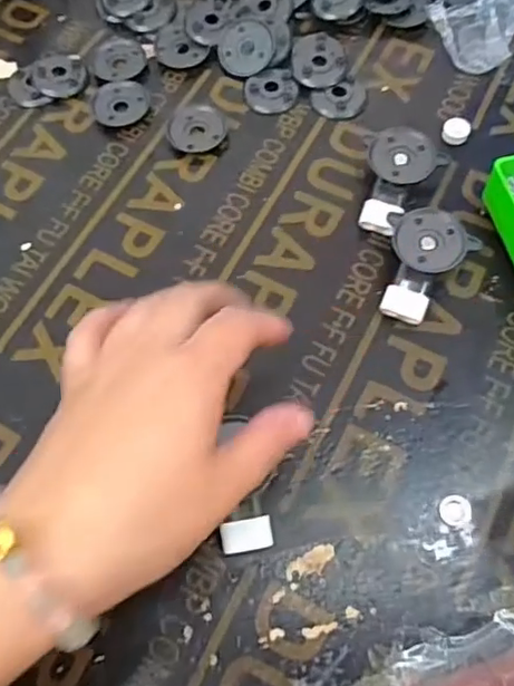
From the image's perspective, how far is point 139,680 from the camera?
30.8 cm

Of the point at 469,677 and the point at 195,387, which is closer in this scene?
the point at 195,387

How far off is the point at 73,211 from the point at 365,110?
22.2 centimetres

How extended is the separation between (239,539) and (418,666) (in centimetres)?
10.5

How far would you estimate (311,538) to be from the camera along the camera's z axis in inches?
13.11

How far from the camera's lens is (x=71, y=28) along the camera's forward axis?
0.496 metres

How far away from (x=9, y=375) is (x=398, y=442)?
23.3 cm

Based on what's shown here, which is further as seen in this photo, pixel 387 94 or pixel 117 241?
pixel 387 94

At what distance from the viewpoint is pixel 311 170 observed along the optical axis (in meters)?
0.429

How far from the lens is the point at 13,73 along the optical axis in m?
0.474

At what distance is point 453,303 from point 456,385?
54mm

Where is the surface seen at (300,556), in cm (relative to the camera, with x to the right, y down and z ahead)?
(2.3, 11.2, 33.0)

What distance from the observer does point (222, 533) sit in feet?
1.063

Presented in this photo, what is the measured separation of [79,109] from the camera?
0.455 metres

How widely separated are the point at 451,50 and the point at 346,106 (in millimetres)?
98

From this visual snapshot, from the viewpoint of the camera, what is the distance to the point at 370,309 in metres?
0.387

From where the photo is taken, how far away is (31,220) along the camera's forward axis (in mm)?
419

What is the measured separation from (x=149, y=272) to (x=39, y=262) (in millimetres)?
74

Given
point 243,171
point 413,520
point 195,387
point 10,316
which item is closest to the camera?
point 195,387

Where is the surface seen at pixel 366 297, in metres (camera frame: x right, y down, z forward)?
(0.068, -0.029, 0.390)

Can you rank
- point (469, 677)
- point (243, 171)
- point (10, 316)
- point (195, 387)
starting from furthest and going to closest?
1. point (243, 171)
2. point (10, 316)
3. point (469, 677)
4. point (195, 387)

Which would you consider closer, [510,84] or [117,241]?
[117,241]

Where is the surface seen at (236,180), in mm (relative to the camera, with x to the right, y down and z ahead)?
(-14, -113, 430)
